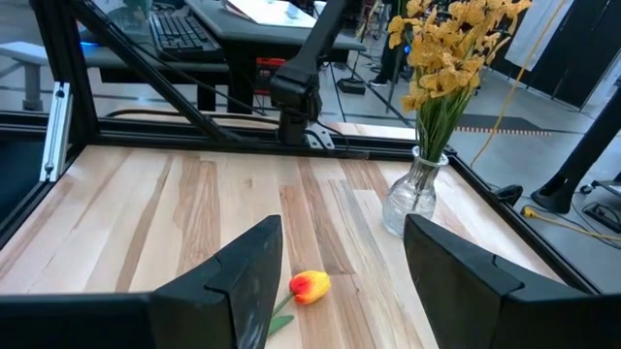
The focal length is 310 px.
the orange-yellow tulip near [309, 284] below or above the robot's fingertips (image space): below
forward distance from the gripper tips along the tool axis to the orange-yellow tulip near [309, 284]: 19.0cm
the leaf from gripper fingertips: 27.0cm
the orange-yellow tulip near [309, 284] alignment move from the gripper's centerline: left: 1.8cm, down: 18.3cm
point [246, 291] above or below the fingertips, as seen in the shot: below
